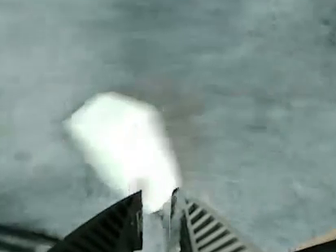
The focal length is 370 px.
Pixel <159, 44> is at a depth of 14.9cm.
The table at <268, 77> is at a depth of 16.1cm.
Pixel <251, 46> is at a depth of 15.3cm.
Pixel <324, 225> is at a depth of 21.4cm.
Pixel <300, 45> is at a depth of 15.5cm.
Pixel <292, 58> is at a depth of 15.8cm.
